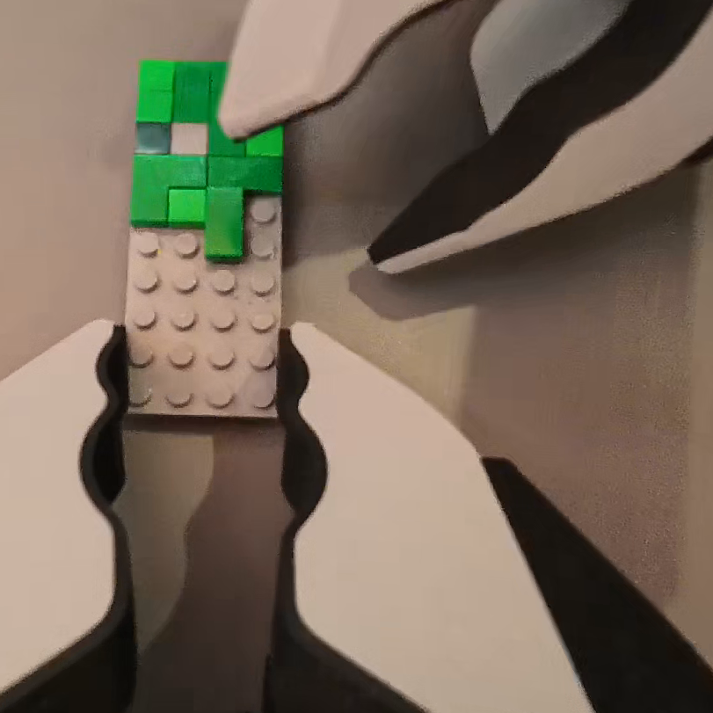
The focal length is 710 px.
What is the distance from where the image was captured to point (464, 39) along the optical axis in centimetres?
19.0

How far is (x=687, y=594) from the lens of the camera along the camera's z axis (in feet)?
0.524

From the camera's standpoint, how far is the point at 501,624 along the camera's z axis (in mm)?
76

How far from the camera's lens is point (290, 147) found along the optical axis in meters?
0.169

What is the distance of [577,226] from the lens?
0.594 feet

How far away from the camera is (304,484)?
102mm

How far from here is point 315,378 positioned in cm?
11.2

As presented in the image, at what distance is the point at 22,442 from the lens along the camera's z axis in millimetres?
88
